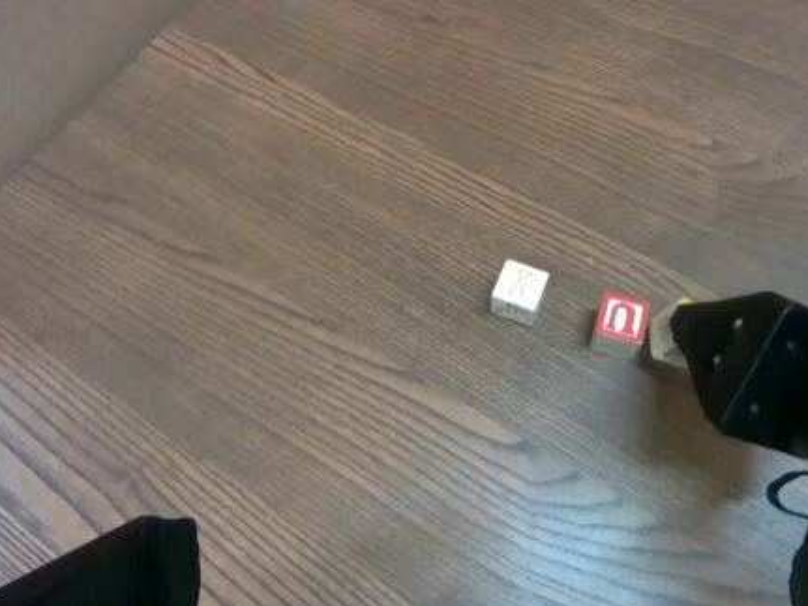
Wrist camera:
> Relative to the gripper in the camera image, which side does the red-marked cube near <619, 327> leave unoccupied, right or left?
left
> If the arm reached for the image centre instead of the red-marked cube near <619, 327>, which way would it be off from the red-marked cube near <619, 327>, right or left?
left
